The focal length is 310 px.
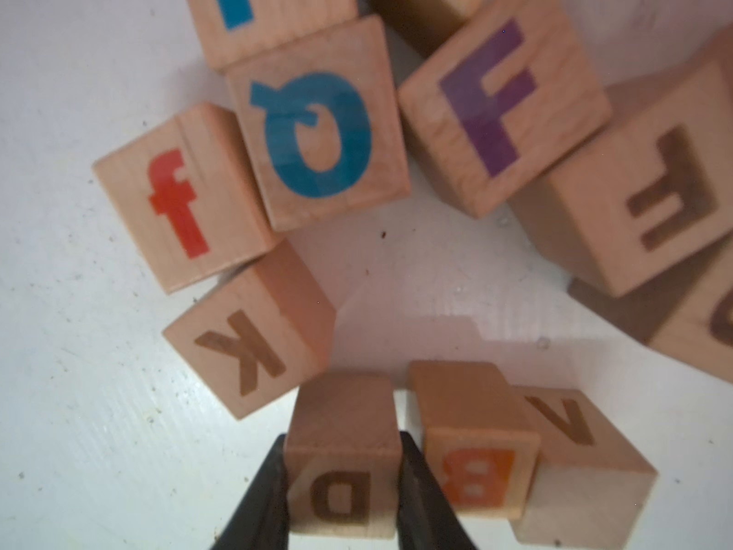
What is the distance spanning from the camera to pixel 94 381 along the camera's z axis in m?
0.11

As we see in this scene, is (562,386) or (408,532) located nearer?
(408,532)

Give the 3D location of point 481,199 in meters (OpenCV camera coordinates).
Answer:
(0.023, -0.014, 0.063)

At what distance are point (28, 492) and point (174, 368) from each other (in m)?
0.11

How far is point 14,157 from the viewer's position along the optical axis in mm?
88

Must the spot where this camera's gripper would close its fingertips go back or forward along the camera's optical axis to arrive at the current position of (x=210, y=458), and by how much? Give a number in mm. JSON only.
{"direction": "forward", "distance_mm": 29}

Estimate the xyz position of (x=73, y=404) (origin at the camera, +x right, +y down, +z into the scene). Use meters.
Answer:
(-0.118, 0.048, 0.116)

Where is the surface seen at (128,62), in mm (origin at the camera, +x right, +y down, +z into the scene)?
(-65, -54, 80)

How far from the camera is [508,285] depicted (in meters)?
0.10

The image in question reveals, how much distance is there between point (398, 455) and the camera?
79 mm

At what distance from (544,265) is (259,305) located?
8.4cm

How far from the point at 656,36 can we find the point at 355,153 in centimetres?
8.2

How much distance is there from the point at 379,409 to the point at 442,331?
0.105ft

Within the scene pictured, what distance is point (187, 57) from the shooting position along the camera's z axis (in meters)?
0.08

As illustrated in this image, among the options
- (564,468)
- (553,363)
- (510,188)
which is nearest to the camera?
(510,188)

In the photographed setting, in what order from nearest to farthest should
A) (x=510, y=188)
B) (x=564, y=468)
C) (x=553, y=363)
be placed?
(x=510, y=188)
(x=564, y=468)
(x=553, y=363)

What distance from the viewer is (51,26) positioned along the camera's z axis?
0.08 m

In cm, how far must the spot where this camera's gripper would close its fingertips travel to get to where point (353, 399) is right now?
1.5

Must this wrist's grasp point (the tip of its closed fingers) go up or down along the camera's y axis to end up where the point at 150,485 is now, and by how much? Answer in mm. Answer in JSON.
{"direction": "down", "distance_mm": 36}

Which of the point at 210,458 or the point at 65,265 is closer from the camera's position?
the point at 65,265

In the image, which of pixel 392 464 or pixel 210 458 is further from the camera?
pixel 210 458

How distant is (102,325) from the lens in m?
0.10

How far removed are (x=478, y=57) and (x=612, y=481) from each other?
0.10 meters

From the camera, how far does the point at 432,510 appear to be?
67 millimetres

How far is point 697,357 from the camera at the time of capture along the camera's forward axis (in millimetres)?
73

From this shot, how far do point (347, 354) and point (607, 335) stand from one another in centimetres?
8.6

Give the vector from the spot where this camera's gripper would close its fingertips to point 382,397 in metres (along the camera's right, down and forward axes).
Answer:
(0.010, -0.015, 0.002)
